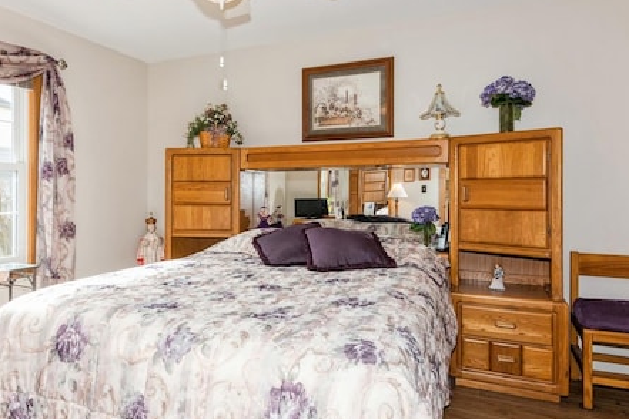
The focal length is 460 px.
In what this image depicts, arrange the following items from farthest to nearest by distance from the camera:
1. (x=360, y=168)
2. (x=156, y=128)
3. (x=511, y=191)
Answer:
(x=156, y=128)
(x=360, y=168)
(x=511, y=191)

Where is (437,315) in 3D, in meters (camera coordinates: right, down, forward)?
(0.57, 0.50, 2.24)

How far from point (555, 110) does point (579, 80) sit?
228mm

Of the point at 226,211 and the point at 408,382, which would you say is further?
the point at 226,211

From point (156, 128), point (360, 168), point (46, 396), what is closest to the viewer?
point (46, 396)

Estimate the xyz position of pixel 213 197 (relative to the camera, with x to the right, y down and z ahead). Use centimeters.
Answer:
(-84, -10, 373)

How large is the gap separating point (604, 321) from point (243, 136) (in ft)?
9.55

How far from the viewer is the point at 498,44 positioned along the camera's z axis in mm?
3329

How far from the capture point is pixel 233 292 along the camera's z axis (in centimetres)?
206

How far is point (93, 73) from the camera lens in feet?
12.3

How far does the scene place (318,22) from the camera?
137 inches

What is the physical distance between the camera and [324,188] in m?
3.57

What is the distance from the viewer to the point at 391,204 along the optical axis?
3.40m

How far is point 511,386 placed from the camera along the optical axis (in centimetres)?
284

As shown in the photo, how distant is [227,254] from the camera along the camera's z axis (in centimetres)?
317

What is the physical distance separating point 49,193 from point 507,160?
3147 millimetres

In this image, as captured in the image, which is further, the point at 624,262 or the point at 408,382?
the point at 624,262

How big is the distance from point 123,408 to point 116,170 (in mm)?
2964

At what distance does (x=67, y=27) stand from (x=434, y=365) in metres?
3.54

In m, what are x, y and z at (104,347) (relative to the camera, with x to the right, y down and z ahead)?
(-0.75, 0.49, 1.58)

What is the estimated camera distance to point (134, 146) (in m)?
4.26

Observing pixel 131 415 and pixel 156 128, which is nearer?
pixel 131 415

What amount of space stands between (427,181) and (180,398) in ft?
7.80
